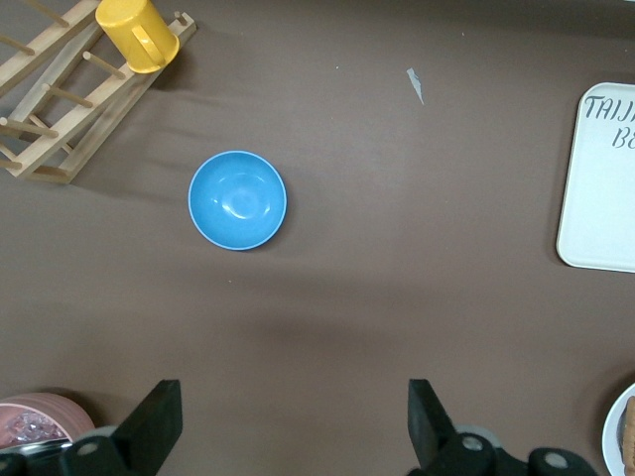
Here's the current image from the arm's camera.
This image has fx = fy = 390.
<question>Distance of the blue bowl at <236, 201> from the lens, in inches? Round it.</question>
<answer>About 22 in.</answer>
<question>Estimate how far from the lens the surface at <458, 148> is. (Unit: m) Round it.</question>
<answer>Its depth is about 0.56 m.</answer>
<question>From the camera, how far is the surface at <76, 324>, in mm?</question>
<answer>It's 597 mm away.</answer>
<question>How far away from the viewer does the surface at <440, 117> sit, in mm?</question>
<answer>Around 556 mm.</answer>
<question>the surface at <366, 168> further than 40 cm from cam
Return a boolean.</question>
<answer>true</answer>
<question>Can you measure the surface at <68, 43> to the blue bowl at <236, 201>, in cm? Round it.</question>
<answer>Roughly 32 cm in a straight line.</answer>
